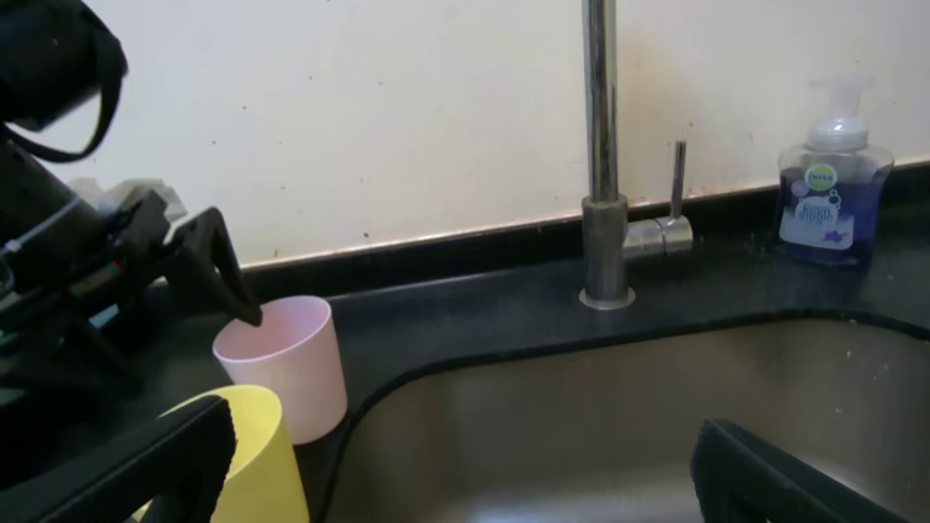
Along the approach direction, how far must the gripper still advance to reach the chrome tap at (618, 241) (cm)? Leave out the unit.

28.8

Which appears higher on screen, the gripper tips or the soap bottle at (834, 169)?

The soap bottle at (834, 169).

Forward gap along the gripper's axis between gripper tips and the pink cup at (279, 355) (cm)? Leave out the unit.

16.0

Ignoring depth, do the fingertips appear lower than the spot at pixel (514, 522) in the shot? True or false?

False.

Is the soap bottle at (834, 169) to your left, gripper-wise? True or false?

False.

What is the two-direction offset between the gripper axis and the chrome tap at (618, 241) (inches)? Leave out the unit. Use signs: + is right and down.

[4.8, 3.6]

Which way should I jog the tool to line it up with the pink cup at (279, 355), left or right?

left

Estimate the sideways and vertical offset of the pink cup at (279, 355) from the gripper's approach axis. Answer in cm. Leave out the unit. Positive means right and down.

[-11.6, 11.1]

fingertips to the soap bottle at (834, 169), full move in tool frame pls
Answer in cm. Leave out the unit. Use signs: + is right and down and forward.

[30.4, 3.9, 32.2]

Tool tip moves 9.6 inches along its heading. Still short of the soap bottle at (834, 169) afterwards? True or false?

True.

